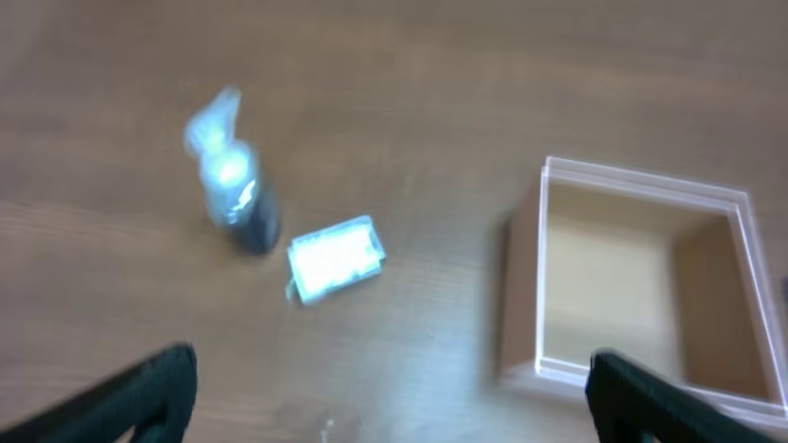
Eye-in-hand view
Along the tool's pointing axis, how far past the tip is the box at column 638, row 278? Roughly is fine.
Ignoring sideways offset, the box is ahead of the fingertips along the approach axis by 12 inches.
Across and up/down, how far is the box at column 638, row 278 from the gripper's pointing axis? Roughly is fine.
To line the gripper up with the box at column 638, row 278 in its own frame, it should move 11 inches right and 7 inches down.
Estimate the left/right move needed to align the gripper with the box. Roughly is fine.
With respect to the gripper tips, the lateral displacement of the box is 11 inches right.
